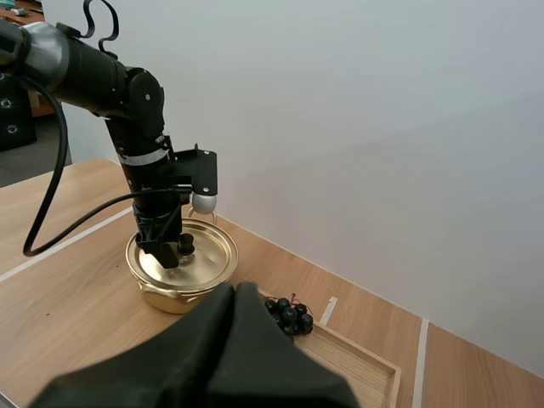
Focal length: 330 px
| estimated depth of the surface at (x=168, y=94) | 654 mm |
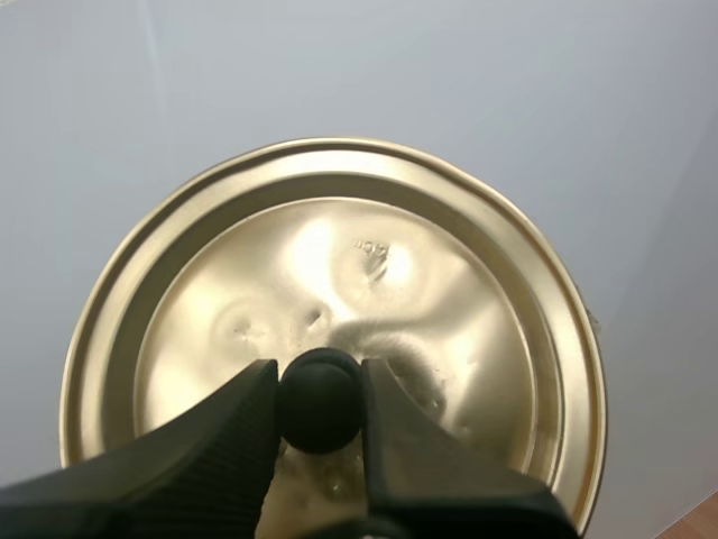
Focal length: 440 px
| estimated depth of the surface at (x=611, y=297) | 449 mm |
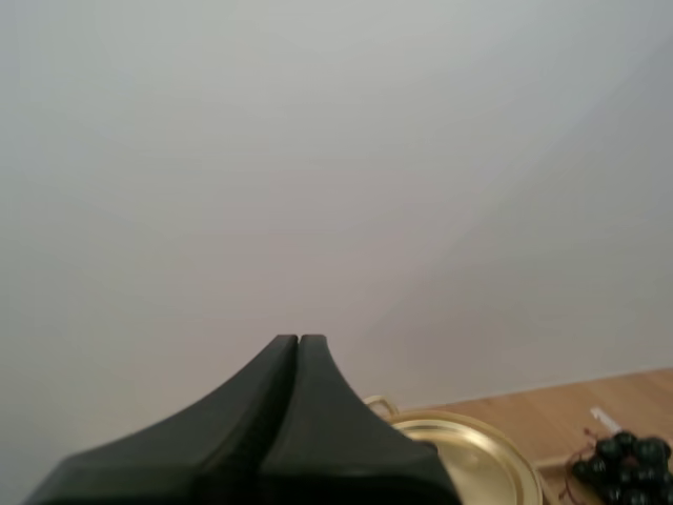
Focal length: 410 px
| estimated depth of the surface at (x=620, y=177) | 519 mm |
